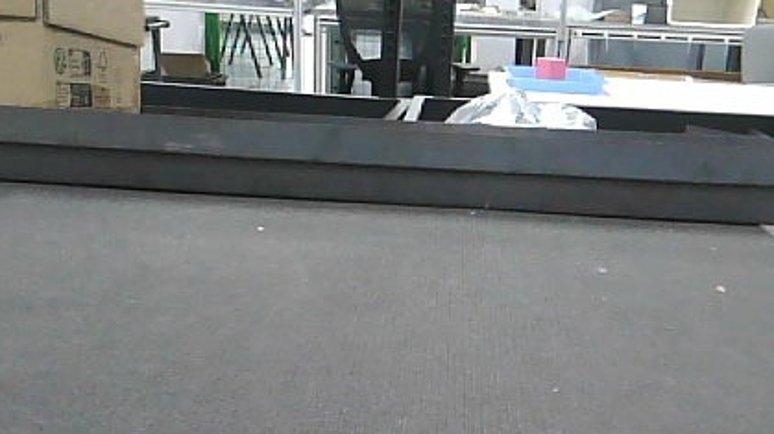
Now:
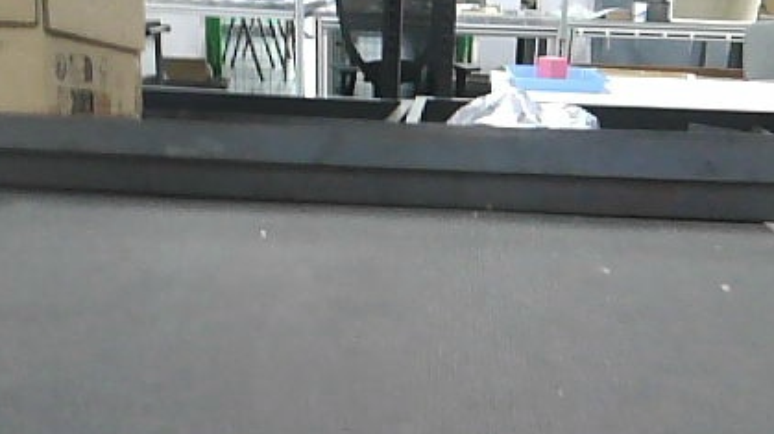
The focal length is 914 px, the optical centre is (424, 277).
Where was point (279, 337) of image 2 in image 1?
[276, 331]
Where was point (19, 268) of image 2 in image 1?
[16, 260]
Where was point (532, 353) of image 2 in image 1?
[528, 350]
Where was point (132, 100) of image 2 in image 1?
[130, 95]
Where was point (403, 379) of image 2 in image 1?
[399, 374]
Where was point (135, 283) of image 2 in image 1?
[132, 276]
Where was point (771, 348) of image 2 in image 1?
[765, 348]
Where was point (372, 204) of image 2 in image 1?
[369, 201]
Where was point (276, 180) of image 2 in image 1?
[274, 175]
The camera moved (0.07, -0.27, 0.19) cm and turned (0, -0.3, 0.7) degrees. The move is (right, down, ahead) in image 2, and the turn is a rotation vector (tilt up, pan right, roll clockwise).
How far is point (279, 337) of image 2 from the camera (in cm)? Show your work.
Match in image 1: (276, 331)
Lens distortion: small
With the camera's turn undone = (276, 331) rotated by (0, 0.3, -0.7) degrees = (282, 333)
Shift in y = 333 − 337 = -4 px, too small to triangulate
Estimated depth ≈ 58.9 cm
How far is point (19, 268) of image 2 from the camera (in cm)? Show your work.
Match in image 1: (16, 260)
Lens distortion: small
With the camera's turn undone = (16, 260) rotated by (0, 0.3, -0.7) degrees = (22, 265)
Shift in x = 22 − 19 = 3 px, too small to triangulate
Estimated depth ≈ 71.0 cm
